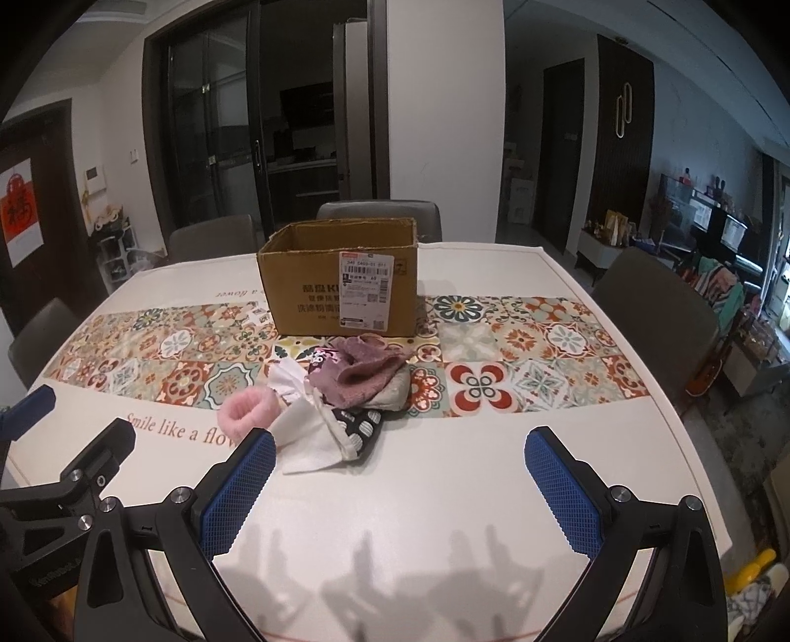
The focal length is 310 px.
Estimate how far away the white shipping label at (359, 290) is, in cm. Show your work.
Actual size ≈ 7.1 cm
Opposite edges: (339, 289), (390, 293)
Size in the image = √((390 − 339)² + (293 − 289)²) = 51 px
Distance = focal length × actual size / size in the image = 310 × 7.1 / 51 = 43.2 cm
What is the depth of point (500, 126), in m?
1.188
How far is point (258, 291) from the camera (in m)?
0.616
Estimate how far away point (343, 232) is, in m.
0.505
